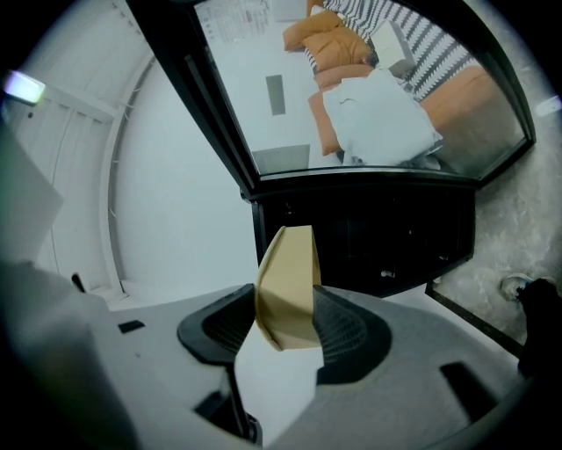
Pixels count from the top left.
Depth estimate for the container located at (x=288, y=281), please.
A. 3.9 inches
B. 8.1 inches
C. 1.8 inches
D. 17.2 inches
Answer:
A. 3.9 inches
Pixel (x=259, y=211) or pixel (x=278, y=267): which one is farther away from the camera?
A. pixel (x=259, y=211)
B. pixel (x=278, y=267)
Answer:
A. pixel (x=259, y=211)
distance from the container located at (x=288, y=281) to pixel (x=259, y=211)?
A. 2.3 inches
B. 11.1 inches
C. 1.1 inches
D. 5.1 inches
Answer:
B. 11.1 inches
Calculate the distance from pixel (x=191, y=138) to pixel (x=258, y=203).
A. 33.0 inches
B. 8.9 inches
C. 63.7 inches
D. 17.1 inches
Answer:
A. 33.0 inches
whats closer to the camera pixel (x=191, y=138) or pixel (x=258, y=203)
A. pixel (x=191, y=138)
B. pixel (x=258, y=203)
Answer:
B. pixel (x=258, y=203)
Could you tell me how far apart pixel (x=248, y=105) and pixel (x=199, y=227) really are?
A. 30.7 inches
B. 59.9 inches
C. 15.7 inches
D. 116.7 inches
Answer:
A. 30.7 inches
